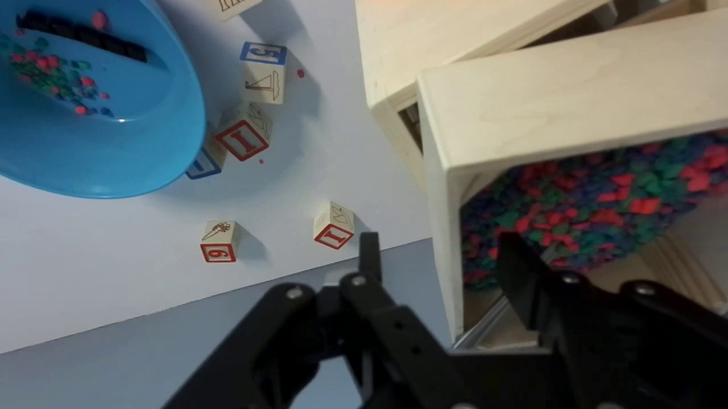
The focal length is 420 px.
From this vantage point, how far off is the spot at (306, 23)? 0.285 m.
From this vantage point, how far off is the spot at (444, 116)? 0.132 m.
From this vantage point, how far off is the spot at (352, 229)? 0.412 m.
